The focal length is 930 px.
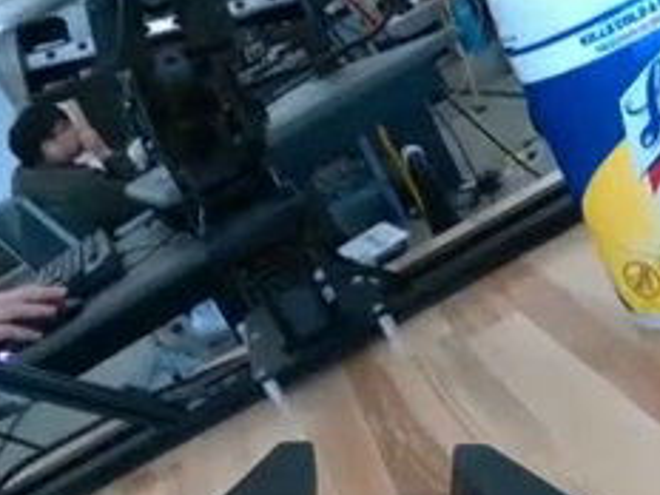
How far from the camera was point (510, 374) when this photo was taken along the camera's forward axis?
57.7 centimetres

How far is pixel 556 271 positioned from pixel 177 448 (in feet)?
1.100

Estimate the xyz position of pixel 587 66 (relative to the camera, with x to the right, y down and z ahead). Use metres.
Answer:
(0.128, -0.089, 0.474)

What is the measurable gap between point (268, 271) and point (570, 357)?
0.287 metres

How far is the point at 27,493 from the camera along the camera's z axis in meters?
0.797

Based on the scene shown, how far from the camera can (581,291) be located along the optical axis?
64.1cm

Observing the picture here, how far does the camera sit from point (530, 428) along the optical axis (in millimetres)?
506

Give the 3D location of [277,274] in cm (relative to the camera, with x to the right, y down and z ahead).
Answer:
(-4.4, 2.4, 76.6)

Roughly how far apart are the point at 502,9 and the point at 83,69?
261 mm

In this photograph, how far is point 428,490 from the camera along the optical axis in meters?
0.498

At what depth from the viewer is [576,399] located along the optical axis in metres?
0.511

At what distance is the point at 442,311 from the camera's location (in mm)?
739

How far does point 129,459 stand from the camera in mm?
765

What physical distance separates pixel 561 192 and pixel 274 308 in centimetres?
27.4

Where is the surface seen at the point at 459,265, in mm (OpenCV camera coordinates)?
(107, 17, 774)

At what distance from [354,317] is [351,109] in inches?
22.27

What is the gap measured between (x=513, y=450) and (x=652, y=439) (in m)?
0.080

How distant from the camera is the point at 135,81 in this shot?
1.942 feet
